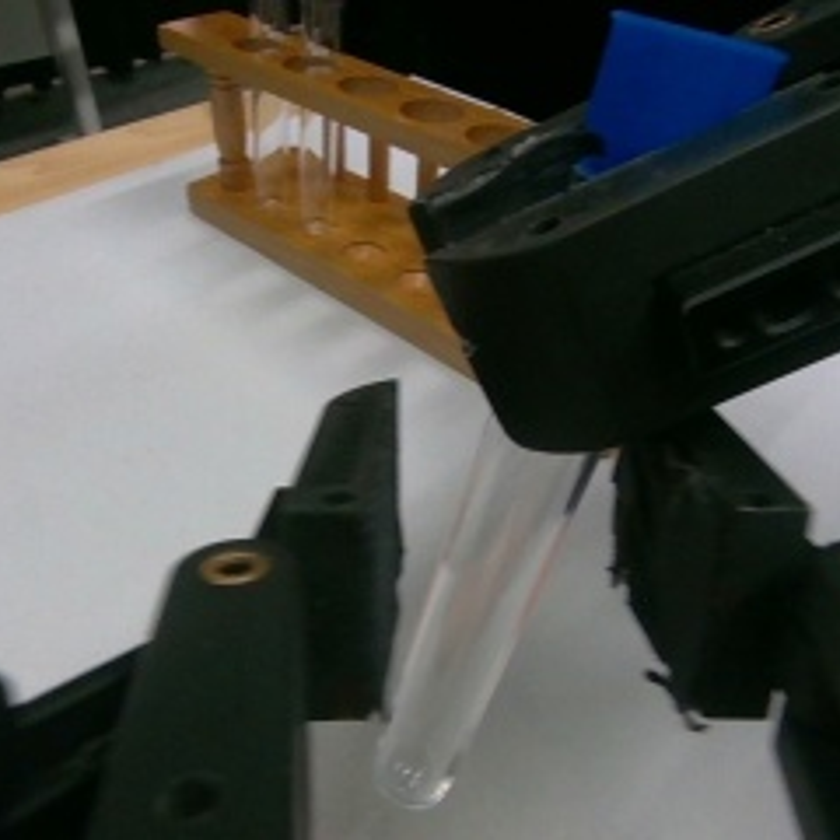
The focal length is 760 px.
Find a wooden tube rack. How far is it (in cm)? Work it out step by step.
Position in the image: (362, 257)
Opposite edges: (288, 269), (363, 61)
Span in the image = √((363 − 288)² + (269 − 61)²) = 221 px
Actual span ≈ 9.2 cm
Depth = focal length × actual span / span in the image = 760 × 9.2 / 221 = 31.6 cm
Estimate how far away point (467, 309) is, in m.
0.070
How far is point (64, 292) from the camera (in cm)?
31.7
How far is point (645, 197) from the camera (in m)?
0.062
